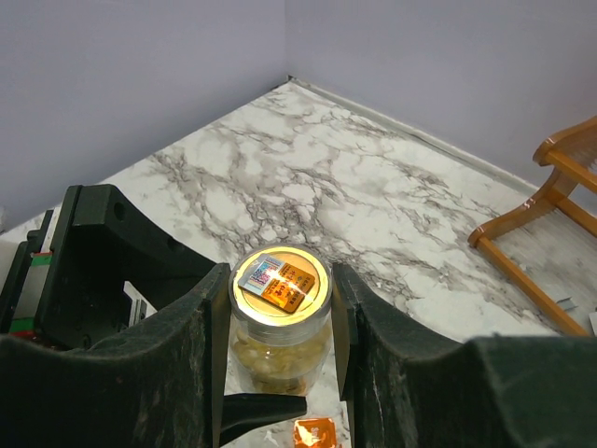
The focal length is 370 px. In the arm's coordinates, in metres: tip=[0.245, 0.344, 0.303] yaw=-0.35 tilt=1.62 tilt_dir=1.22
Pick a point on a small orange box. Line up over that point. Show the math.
Small orange box: pixel (313, 433)
Spot straight below the gripper: (283, 270)
Error right in the picture ≈ 0.022 m
Error up in the picture ≈ -0.001 m
Picture right, in the arm's axes = (cos(yaw), sin(yaw)) = (cos(-0.35), sin(-0.35)) = (0.939, -0.343)
Picture up, in the arm's axes = (-sin(yaw), cos(yaw)) = (0.343, 0.939)
Move = error right × picture right + error up × picture up = 0.022 × (0.939, -0.343) + (-0.001) × (0.343, 0.939) = (0.020, -0.008) m
Goal = tip + move = (0.245, 0.344) + (0.020, -0.008) = (0.265, 0.336) m
Distance to move = √(0.020² + (-0.008)²) = 0.022 m
Lined up before the move (within 0.02 m)? 0.022 ≥ 0.02, so no
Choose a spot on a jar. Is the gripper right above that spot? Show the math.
Jar: pixel (281, 344)
Spot straight below the gripper: (283, 270)
Error right in the picture ≈ 0.000 m
Error up in the picture ≈ -0.030 m
Picture right, in the arm's axes = (cos(yaw), sin(yaw)) = (cos(-0.35), sin(-0.35)) = (0.939, -0.343)
Picture up, in the arm's axes = (-sin(yaw), cos(yaw)) = (0.343, 0.939)
Move = error right × picture right + error up × picture up = 0.000 × (0.939, -0.343) + (-0.030) × (0.343, 0.939) = (-0.010, -0.028) m
Goal = tip + move = (0.245, 0.344) + (-0.010, -0.028) = (0.235, 0.316) m
Distance to move = √((-0.010)² + (-0.028)²) = 0.030 m
Lined up (within 0.02 m)? 0.030 ≥ 0.02, so no
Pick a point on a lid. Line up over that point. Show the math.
Lid: pixel (272, 326)
Spot straight below the gripper: (283, 270)
Error right in the picture ≈ -0.003 m
Error up in the picture ≈ -0.028 m
Picture right, in the arm's axes = (cos(yaw), sin(yaw)) = (cos(-0.35), sin(-0.35)) = (0.939, -0.343)
Picture up, in the arm's axes = (-sin(yaw), cos(yaw)) = (0.343, 0.939)
Move = error right × picture right + error up × picture up = -0.003 × (0.939, -0.343) + (-0.028) × (0.343, 0.939) = (-0.012, -0.025) m
Goal = tip + move = (0.245, 0.344) + (-0.012, -0.025) = (0.233, 0.319) m
Distance to move = √((-0.012)² + (-0.025)²) = 0.028 m
Lined up before the move (within 0.02 m)? 0.028 ≥ 0.02, so no
